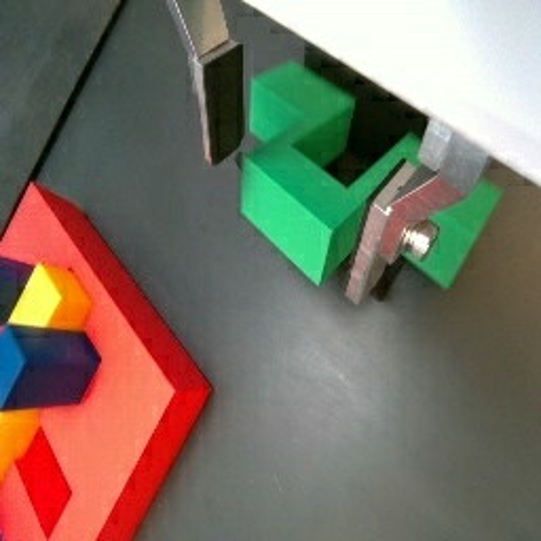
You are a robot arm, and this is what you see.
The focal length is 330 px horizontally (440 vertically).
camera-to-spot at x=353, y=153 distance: 9.9 in
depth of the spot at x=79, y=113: 15.6 in
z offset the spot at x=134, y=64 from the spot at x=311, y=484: 5.6 in
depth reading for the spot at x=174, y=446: 10.2 in
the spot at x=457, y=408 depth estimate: 8.1 in
